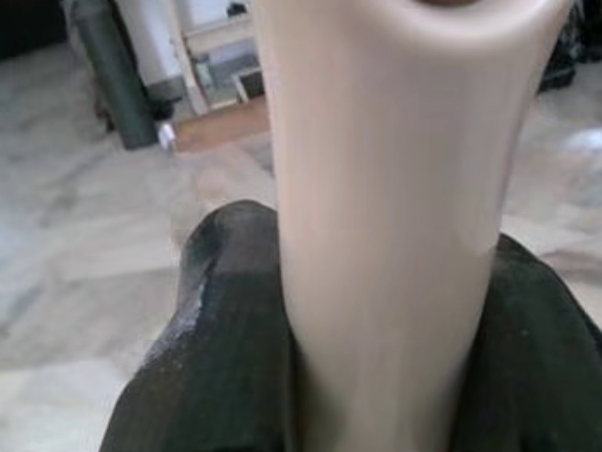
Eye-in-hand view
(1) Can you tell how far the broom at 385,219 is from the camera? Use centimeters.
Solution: roughly 5.9 cm
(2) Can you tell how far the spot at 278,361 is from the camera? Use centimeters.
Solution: roughly 7.0 cm
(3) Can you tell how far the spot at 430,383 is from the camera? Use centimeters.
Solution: roughly 7.3 cm
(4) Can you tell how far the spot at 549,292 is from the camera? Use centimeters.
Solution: roughly 7.8 cm
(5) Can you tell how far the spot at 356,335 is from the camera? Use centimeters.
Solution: roughly 6.7 cm
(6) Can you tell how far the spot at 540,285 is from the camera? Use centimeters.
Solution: roughly 7.9 cm
